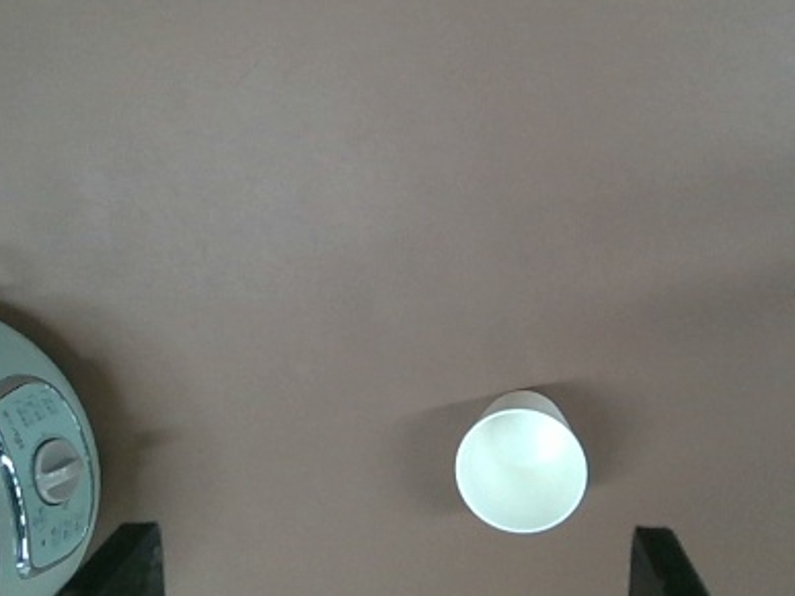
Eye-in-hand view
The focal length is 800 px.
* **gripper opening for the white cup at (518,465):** 7.7 centimeters
